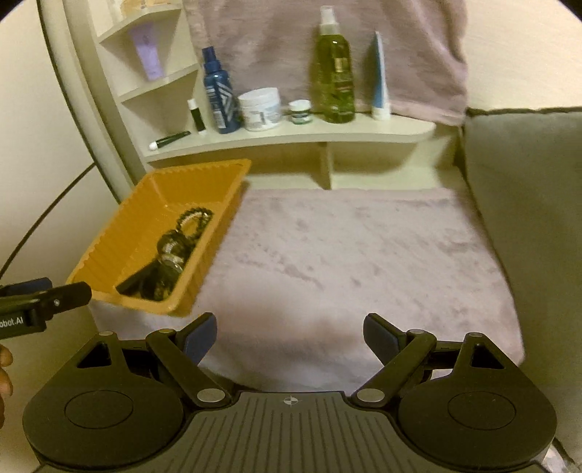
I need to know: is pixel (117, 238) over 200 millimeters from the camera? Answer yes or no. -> yes
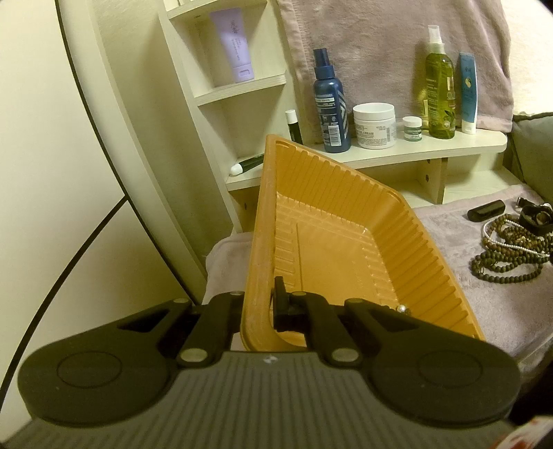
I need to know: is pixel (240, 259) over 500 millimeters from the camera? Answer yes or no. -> no
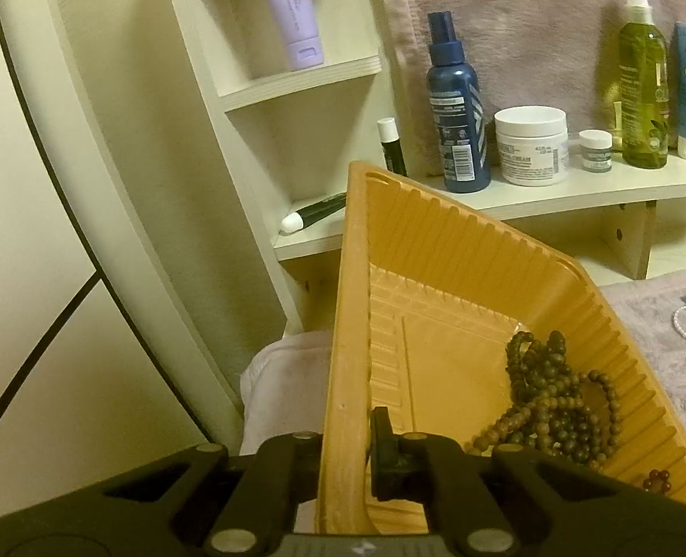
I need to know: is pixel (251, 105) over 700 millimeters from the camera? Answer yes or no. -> no
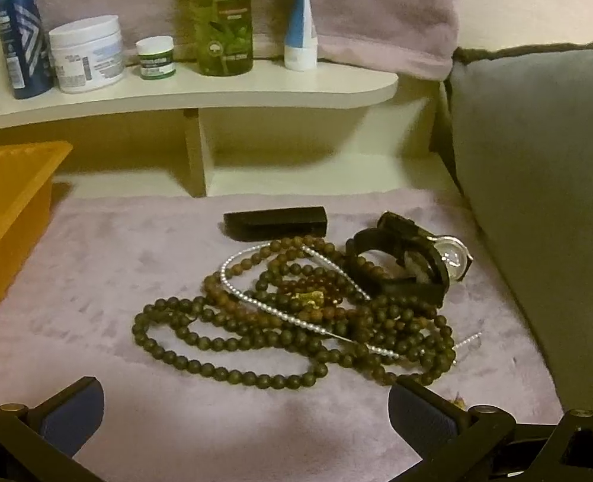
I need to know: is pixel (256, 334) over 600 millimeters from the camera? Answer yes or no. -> no
